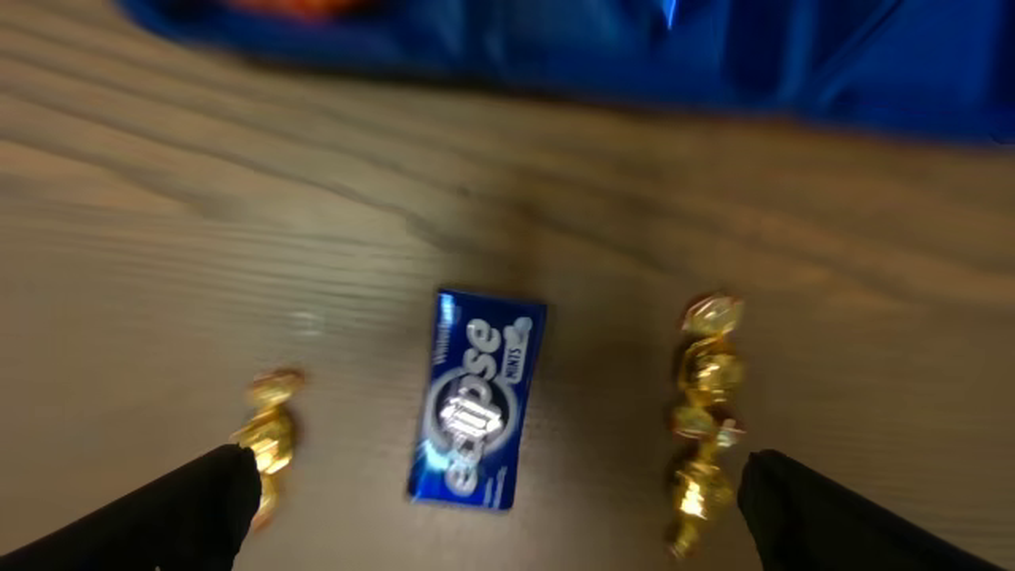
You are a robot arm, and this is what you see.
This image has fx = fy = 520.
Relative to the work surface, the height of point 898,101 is 2 centimeters.
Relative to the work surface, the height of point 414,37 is 3 centimeters.
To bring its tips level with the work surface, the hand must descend 10 centimeters.
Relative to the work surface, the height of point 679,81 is 3 centimeters.
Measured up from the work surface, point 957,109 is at 2 centimeters.
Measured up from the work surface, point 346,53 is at 3 centimeters.
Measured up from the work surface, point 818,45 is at 4 centimeters.
